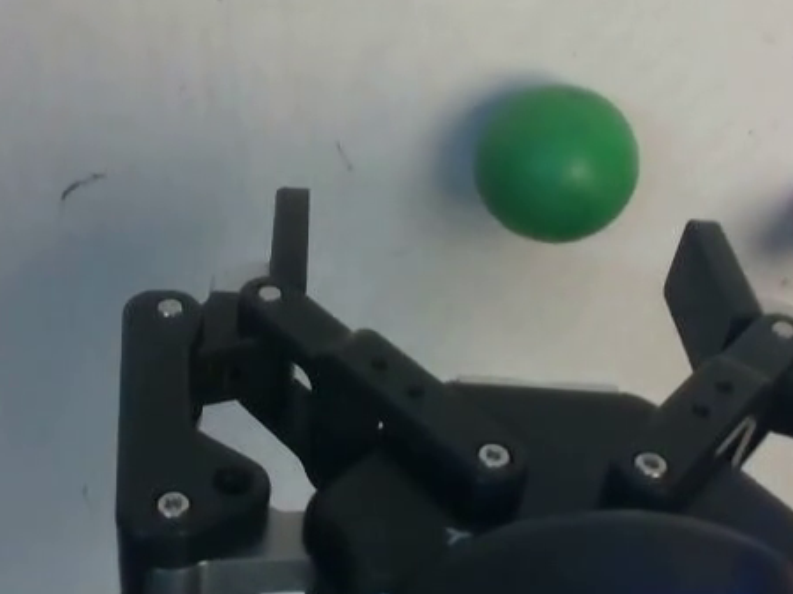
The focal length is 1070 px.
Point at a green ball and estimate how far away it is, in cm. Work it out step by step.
Position in the image: (555, 155)
Endpoints: (476, 163), (637, 163)
Size in the image = 637 - 476 = 161 px
True size: about 4.3 cm
Distance from the camera = focal length * true size / size in the image = 1070 * 4.3 / 161 = 28.6 cm
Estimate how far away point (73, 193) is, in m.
0.32
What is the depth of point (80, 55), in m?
0.30
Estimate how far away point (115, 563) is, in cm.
42.3
